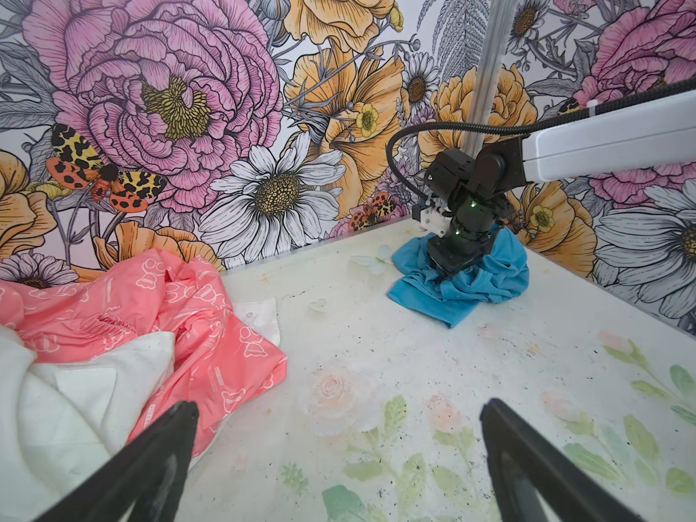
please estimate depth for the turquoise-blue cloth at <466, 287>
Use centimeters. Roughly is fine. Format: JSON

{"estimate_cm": 52}

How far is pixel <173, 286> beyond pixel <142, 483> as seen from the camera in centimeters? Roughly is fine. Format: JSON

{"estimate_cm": 44}

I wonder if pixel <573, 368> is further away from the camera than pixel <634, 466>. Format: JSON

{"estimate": true}

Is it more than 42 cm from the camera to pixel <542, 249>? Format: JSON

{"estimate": true}

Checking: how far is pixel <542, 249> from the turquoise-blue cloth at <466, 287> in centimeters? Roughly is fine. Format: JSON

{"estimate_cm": 39}

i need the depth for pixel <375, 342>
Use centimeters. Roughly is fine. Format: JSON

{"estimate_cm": 48}

